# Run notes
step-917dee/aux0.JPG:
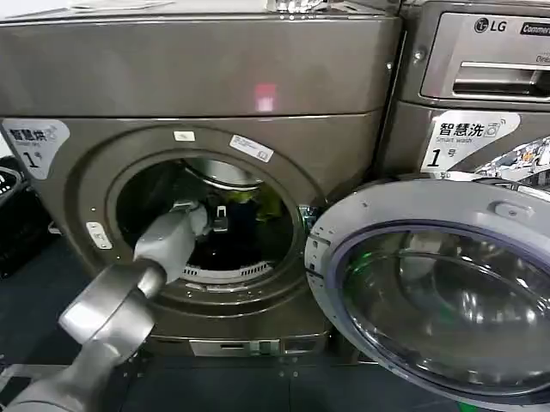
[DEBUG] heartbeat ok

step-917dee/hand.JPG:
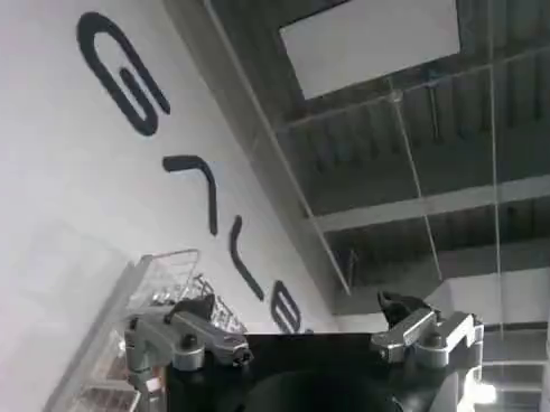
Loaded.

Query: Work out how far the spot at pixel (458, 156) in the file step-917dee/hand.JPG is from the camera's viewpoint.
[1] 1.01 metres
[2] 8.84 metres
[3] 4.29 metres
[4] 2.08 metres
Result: 4
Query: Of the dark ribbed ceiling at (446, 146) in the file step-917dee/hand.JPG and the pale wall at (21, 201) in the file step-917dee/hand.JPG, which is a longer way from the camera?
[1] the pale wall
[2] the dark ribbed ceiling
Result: 2
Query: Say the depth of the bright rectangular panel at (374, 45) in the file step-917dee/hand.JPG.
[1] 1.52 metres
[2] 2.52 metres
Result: 1
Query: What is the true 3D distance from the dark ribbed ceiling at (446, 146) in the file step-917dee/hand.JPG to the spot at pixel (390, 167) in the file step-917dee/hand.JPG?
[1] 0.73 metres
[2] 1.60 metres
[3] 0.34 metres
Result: 3
